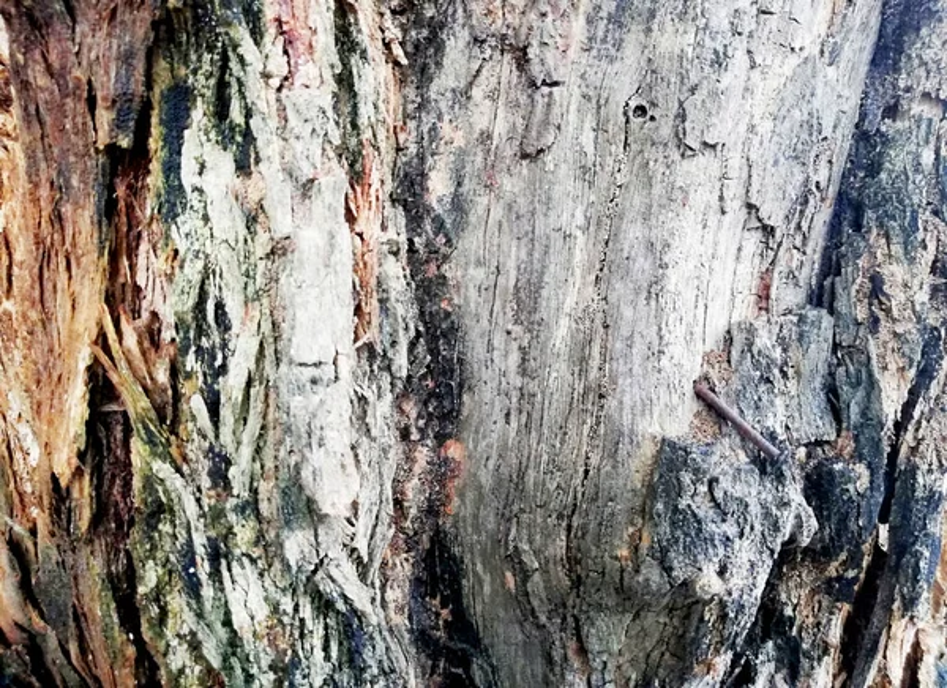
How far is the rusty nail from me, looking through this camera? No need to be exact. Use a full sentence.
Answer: The estimated depth of the rusty nail from the camera is 69 cm.
